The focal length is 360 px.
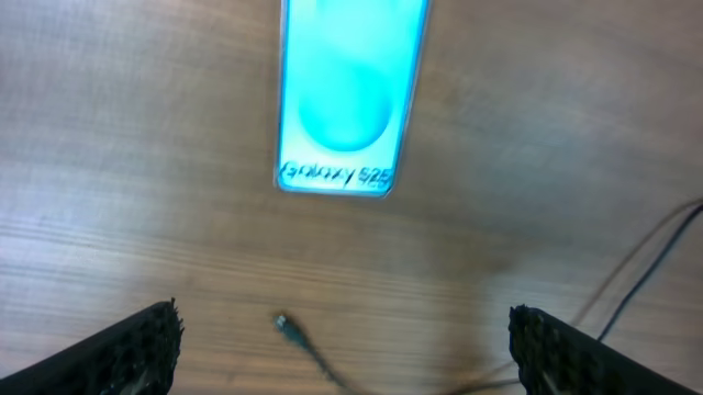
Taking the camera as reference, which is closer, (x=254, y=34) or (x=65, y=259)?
(x=254, y=34)

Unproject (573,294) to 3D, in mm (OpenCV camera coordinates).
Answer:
(187, 81, 297)

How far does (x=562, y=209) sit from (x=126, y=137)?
288mm

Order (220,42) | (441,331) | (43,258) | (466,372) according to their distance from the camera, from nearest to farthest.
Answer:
(220,42) → (43,258) → (441,331) → (466,372)

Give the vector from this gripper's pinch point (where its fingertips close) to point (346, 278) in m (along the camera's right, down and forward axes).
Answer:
(-0.003, 0.023, 0.161)

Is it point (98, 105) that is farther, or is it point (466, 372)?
point (466, 372)

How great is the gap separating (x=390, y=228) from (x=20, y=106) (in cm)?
21.8

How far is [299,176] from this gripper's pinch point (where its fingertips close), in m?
0.129

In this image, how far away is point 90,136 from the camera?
7.57 inches

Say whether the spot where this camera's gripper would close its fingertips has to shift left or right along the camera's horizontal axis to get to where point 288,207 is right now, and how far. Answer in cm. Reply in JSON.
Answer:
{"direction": "left", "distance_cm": 3.9}

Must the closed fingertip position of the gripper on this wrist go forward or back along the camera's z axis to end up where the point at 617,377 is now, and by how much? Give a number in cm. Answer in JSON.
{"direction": "back", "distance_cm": 3.3}

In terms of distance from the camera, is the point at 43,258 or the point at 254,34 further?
the point at 43,258

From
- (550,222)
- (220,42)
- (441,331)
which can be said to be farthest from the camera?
(441,331)

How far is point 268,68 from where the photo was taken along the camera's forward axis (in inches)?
7.50

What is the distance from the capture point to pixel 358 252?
248 millimetres

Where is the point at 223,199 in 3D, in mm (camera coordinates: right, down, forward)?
(-79, 0, 218)

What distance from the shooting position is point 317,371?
29.3 centimetres

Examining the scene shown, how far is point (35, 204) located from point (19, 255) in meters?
0.039

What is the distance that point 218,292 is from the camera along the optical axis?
9.68 inches

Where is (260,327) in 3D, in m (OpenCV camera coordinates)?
(-0.068, 0.096, 0.265)

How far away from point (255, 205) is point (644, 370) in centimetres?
19.7

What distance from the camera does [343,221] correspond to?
0.774 feet

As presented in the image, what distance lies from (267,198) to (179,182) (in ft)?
0.170

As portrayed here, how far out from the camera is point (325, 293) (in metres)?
0.259

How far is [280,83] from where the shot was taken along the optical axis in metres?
0.194

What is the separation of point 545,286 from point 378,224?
0.517ft

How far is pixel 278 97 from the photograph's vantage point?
19.7 centimetres
